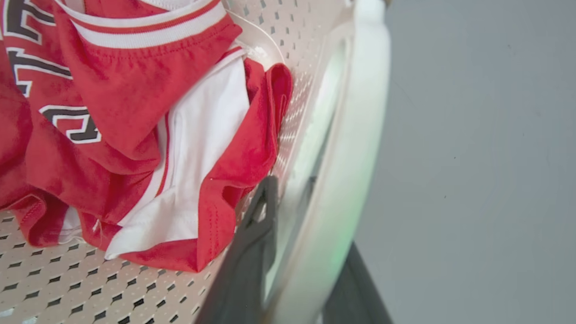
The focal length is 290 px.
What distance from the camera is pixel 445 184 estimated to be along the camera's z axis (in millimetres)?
311

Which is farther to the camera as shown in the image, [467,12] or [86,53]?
[467,12]

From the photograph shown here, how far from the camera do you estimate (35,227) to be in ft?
0.623

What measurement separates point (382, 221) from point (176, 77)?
241 millimetres

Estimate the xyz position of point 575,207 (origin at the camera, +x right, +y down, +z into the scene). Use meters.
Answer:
(0.320, 0.051, 0.315)

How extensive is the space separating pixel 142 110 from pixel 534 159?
386 mm

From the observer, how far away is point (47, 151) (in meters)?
0.179

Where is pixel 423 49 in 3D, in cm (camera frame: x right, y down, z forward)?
(14.4, -12.0, 31.5)

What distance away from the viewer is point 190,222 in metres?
0.204

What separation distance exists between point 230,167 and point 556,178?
1.168 feet

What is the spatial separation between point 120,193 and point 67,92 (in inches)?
2.84

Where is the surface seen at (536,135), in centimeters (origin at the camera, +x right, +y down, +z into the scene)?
(27.3, -2.9, 31.7)

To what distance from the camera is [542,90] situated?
1.048ft

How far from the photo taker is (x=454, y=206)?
31.1cm

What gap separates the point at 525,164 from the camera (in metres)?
0.316

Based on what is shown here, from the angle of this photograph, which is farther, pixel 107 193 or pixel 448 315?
pixel 448 315

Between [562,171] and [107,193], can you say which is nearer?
[107,193]

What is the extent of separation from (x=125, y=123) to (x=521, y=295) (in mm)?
417

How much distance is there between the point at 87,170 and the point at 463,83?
359 mm

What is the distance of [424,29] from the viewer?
1.036 feet

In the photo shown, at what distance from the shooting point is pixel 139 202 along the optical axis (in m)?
0.201
